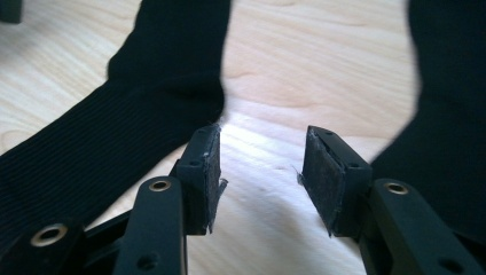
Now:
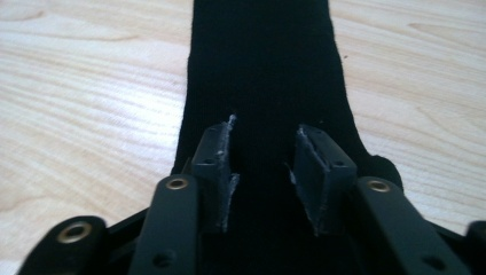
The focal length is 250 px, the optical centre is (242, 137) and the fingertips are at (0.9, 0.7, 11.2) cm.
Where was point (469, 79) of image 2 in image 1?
out of view
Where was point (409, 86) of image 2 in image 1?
out of view
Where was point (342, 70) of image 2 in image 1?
out of view
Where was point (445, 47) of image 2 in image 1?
out of view
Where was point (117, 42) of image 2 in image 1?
[351, 27]
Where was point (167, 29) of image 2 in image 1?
[386, 23]
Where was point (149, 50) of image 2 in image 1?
[375, 35]
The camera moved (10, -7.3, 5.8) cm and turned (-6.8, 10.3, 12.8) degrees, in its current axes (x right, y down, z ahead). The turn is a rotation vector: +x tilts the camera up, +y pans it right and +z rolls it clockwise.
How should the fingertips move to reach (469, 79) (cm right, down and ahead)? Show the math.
In image 1: out of view, so can't triangulate
Estimated depth ≈ 13.5 cm
Right of the camera = (x - centre x) × depth / focal length = (469 - 242) × 13.5 / 250 = 12.3 cm
Down from the camera = (y - centre y) × depth / focal length = (79 - 137) × 13.5 / 250 = -3.1 cm
Offset = (right, down, depth) - fingertips = (12.3, -3.1, 13.5) - (0.9, 0.7, 11.2) = (11.4, -3.8, 2.3) cm
Between the fingers? no
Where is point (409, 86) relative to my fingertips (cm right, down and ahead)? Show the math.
In image 1: out of view, so can't triangulate
Estimated depth ≈ 13.2 cm
Right of the camera = (x - centre x) × depth / focal length = (409 - 242) × 13.2 / 250 = 8.8 cm
Down from the camera = (y - centre y) × depth / focal length = (86 - 137) × 13.2 / 250 = -2.7 cm
Offset = (right, down, depth) - fingertips = (8.8, -2.7, 13.2) - (0.9, 0.7, 11.2) = (7.9, -3.4, 2.0) cm
Between the fingers? no
